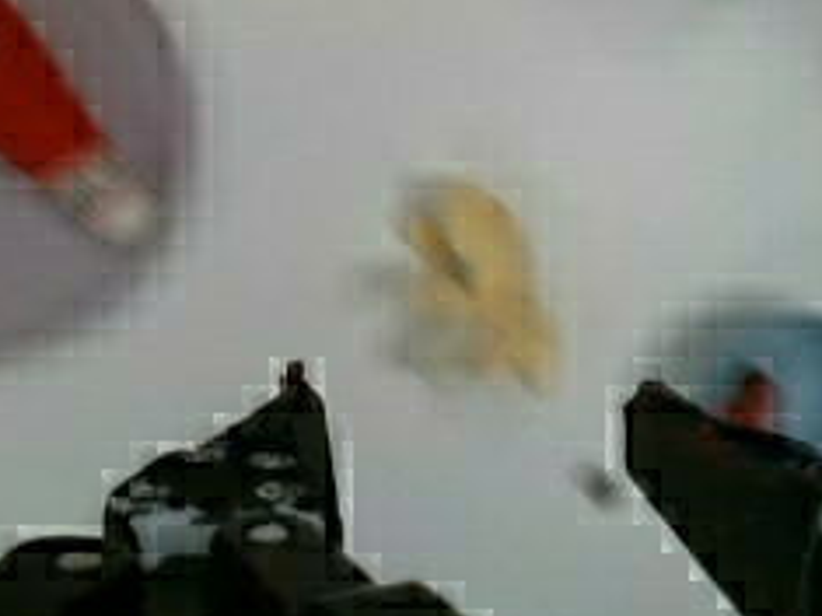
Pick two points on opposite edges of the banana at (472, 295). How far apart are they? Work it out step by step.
Actual span ~ 10.5 cm
Edges: (438, 188), (499, 378)
Apparent span = sqrt((499 - 438)**2 + (378 - 188)**2) = 200 px
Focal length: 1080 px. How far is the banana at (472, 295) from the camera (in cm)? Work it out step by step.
Depth = focal length * actual span / apparent span = 1080 * 10.5 / 200 = 56.7 cm
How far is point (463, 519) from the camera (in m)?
0.563
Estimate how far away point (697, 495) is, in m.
0.154
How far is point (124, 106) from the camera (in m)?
0.554
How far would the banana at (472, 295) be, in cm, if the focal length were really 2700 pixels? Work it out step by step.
Depth = focal length * actual span / apparent span = 2700 * 10.5 / 200 = 141.8 cm
